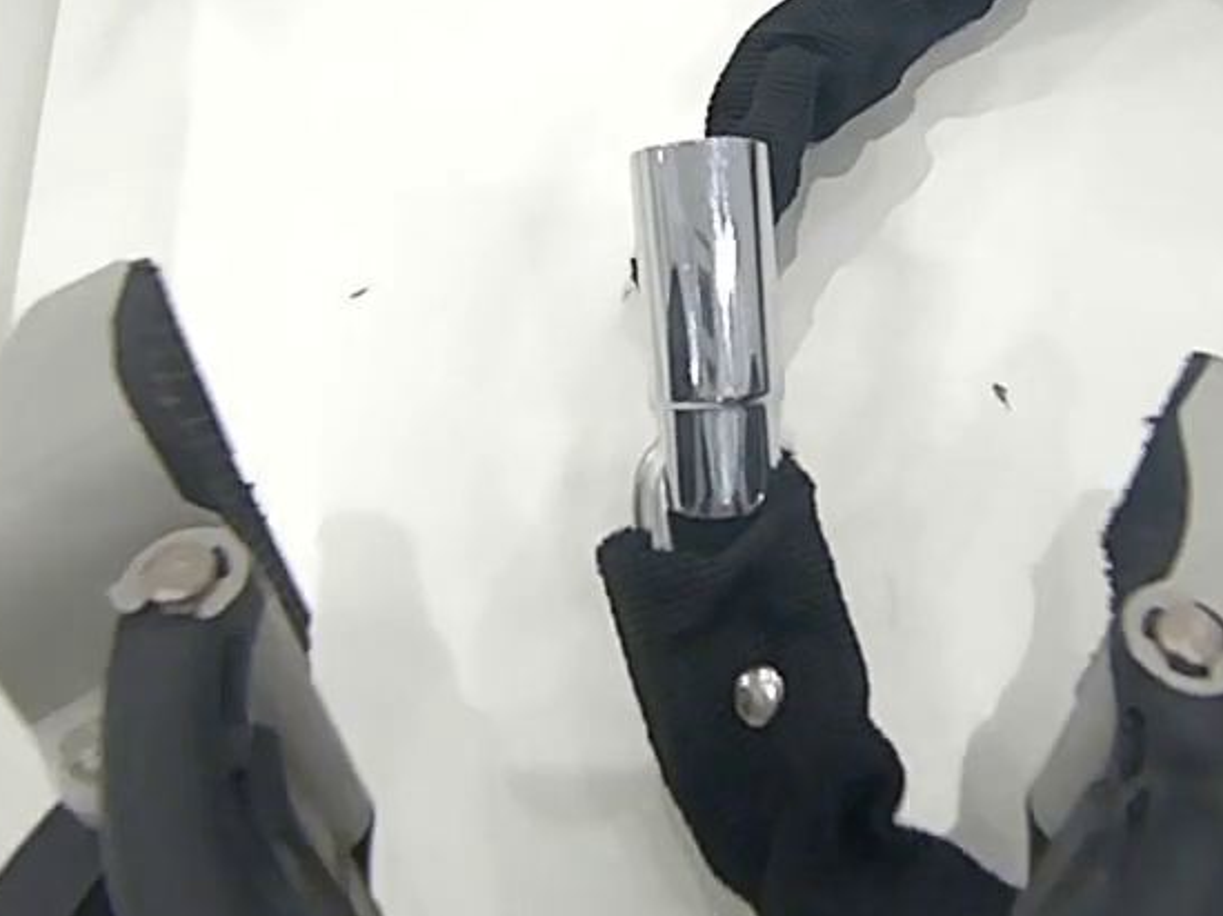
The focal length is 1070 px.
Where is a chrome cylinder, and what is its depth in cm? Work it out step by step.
Position in the image: (706, 241)
Edge pixels: (700, 141), (714, 517)
Size in the image = sqrt((714 - 700)^2 + (517 - 141)^2) = 376 px
Actual size: about 4.8 cm
Distance = focal length * actual size / size in the image = 1070 * 4.8 / 376 = 13.7 cm
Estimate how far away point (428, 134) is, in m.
0.204
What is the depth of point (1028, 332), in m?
0.169
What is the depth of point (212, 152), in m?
0.210
